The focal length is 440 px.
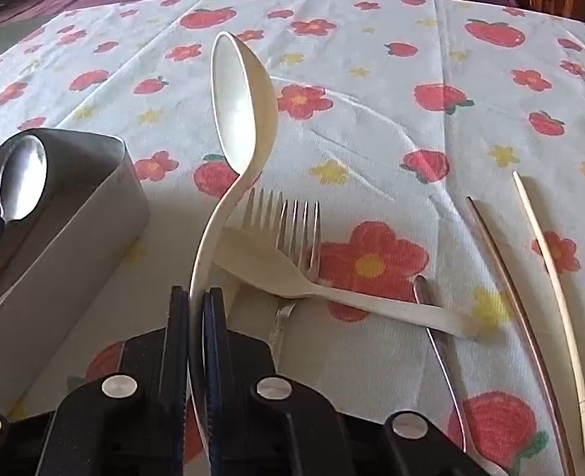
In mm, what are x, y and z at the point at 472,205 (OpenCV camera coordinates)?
(118, -18, 266)

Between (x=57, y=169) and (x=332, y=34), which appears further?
(x=332, y=34)

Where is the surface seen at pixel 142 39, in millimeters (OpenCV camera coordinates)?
(-191, -262, 506)

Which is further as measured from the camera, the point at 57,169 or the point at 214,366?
the point at 57,169

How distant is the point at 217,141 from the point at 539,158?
0.256 meters

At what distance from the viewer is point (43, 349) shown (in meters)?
0.202

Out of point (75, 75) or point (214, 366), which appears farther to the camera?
point (75, 75)

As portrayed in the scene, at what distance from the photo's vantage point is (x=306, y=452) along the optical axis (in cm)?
6.7

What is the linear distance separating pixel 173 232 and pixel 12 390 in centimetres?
14.0

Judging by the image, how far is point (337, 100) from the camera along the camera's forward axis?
35.9cm

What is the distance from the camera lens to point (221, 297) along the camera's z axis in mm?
116

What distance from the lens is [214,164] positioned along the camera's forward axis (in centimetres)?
31.4

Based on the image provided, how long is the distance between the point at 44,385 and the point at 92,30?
583 millimetres

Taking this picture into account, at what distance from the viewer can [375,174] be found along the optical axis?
29.4 centimetres

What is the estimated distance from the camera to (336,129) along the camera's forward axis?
1.086 feet

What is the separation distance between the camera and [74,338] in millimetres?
219

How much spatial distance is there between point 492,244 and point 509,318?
4.9cm

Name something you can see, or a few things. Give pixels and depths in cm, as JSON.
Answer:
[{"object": "box", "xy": [85, 227], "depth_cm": 21.6}, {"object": "white ladle spoon", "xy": [242, 104], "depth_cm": 15.3}]
